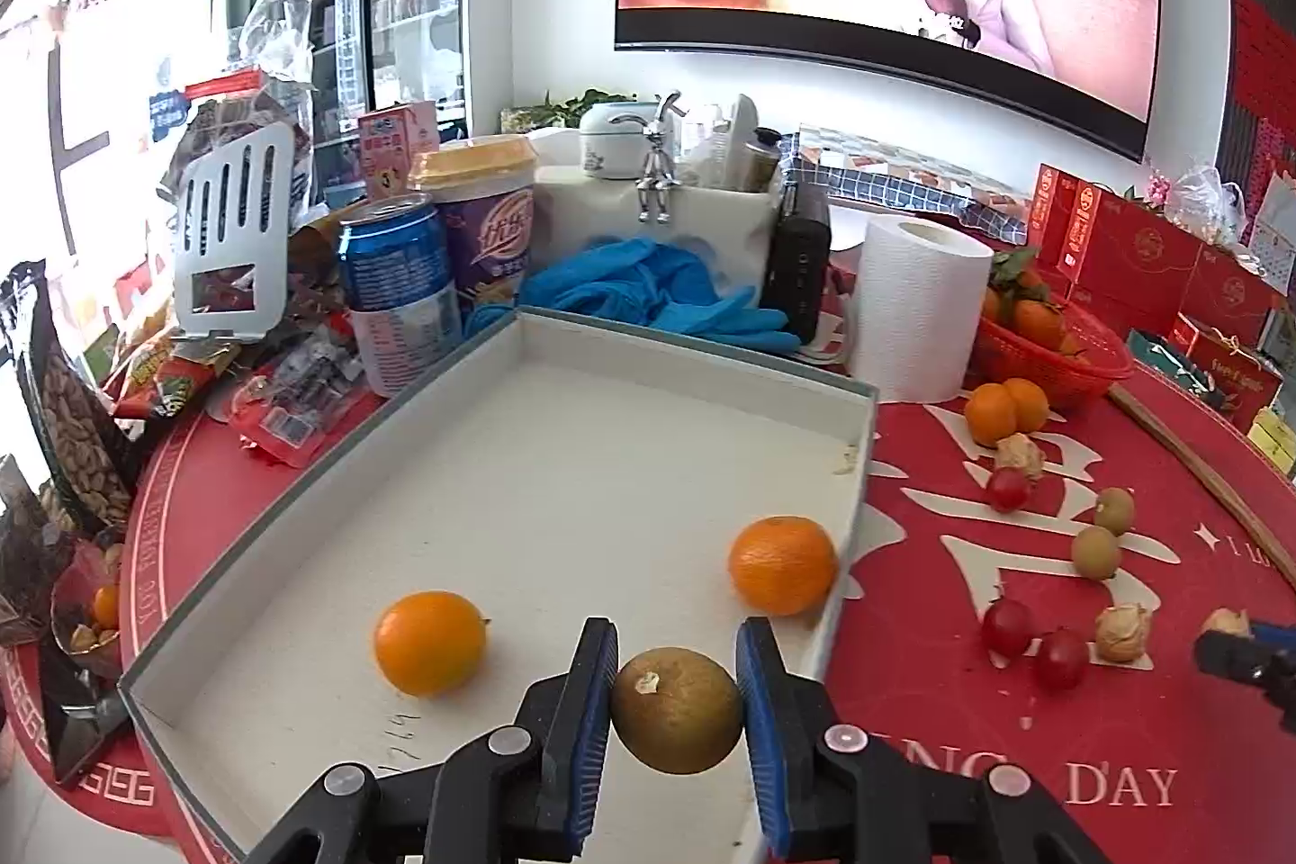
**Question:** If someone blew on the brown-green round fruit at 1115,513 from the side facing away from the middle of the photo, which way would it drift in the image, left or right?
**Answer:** left

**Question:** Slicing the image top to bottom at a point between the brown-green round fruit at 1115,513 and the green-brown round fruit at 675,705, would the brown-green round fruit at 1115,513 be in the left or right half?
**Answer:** right

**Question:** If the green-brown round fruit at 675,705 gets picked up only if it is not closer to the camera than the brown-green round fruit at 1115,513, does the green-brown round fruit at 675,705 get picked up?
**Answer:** no

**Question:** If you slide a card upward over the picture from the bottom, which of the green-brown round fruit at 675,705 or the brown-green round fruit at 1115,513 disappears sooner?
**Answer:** the green-brown round fruit

